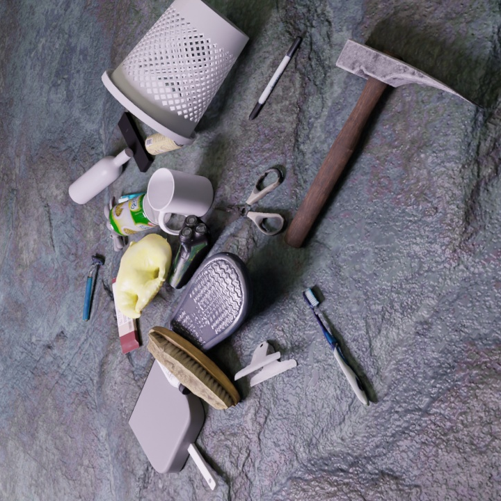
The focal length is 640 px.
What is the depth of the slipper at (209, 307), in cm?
103.8
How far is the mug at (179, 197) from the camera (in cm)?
111.8
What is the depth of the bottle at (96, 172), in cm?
134.8
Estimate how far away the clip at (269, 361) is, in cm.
98.1
